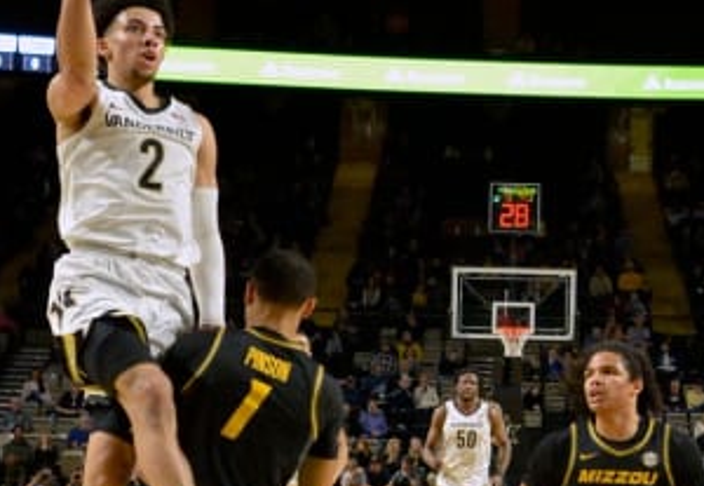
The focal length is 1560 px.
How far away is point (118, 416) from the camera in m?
4.69

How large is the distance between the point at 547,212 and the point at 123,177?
33304mm

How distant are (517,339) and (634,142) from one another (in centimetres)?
1840

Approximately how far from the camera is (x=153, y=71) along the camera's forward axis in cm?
512

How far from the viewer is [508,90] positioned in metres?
32.6

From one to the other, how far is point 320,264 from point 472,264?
3.71 metres

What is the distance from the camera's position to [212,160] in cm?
520

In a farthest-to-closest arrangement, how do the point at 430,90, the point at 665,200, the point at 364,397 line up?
the point at 665,200
the point at 430,90
the point at 364,397

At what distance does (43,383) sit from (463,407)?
15.0m

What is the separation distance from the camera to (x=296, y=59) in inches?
1285

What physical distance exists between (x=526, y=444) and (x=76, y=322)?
1935 cm

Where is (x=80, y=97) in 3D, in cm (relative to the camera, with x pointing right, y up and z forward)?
(-81, 44, 479)

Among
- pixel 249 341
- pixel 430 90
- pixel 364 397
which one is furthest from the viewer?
pixel 430 90

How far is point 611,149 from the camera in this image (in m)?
40.9

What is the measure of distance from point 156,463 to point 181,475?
0.26 feet

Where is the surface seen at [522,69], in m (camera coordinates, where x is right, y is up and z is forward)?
(3.59, 3.67, 32.68)

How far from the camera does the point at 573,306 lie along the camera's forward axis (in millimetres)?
25538

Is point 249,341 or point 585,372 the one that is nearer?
point 249,341

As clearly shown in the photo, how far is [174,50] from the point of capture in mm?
32521

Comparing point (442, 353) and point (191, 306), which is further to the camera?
point (442, 353)

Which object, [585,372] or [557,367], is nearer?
[585,372]

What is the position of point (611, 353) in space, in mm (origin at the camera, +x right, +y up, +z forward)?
(999, -427, 5942)

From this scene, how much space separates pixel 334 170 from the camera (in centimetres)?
4054
